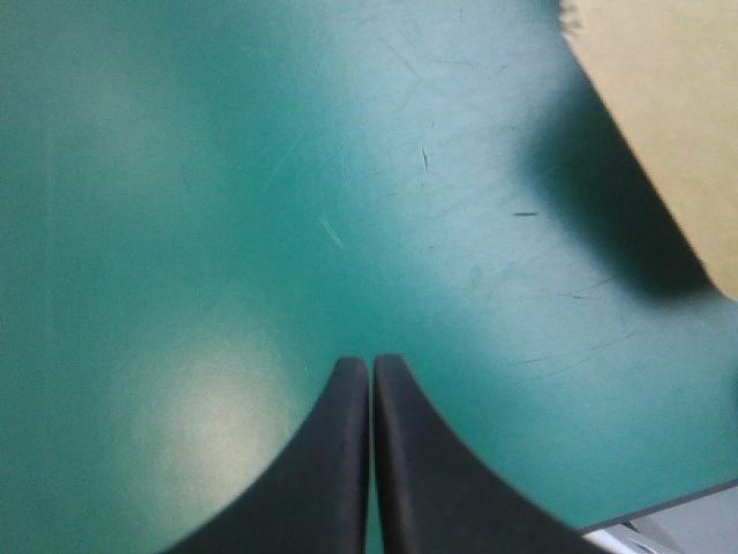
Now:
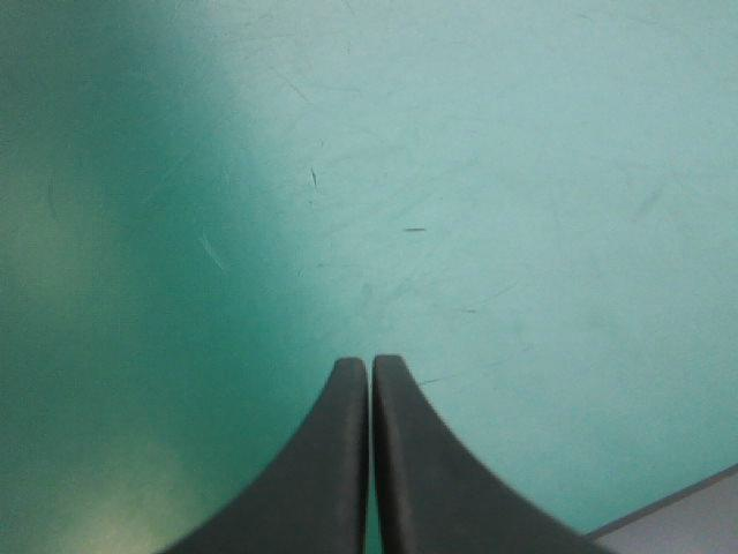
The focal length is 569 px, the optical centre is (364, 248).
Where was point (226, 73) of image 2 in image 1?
[337, 46]
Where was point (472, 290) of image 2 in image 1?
[579, 276]
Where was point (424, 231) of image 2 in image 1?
[534, 215]
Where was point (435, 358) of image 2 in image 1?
[539, 340]
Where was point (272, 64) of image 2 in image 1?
[383, 35]
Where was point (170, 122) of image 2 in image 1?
[286, 100]
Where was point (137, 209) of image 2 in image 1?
[261, 188]
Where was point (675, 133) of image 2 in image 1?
out of view
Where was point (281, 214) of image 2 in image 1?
[394, 195]
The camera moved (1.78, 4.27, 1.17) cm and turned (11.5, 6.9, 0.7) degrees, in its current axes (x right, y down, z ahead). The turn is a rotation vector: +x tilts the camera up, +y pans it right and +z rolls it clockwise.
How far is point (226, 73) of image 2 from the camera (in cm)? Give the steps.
Match in image 1: (337, 46)
Lens distortion: small
With the camera's turn undone = (337, 46) rotated by (-11.5, -6.9, -0.7) degrees = (269, 167)
Parallax in y = 167 - 73 = 94 px
Pixels from centre = 167 - 248 = -81 px
Depth = (focal length × move down - pixels from centre × move ahead) / parallax = (569 × 4.27 - (-81) × 1.17) / 94 = (2429.63 - (-94.77)) / 94 = 2524.4 / 94 = 26.9 cm
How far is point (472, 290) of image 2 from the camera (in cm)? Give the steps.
Match in image 1: (579, 276)
Lens distortion: small
With the camera's turn undone = (579, 276) rotated by (-11.5, -6.9, -0.7) degrees = (510, 388)
Parallax in y = 388 - 290 = 98 px
Pixels from centre = 388 - 248 = 140 px
Depth = (focal length × move down - pixels from centre × move ahead) / parallax = (569 × 4.27 - 140 × 1.17) / 98 = (2429.63 - 163.8) / 98 = 2265.83 / 98 = 23.1 cm
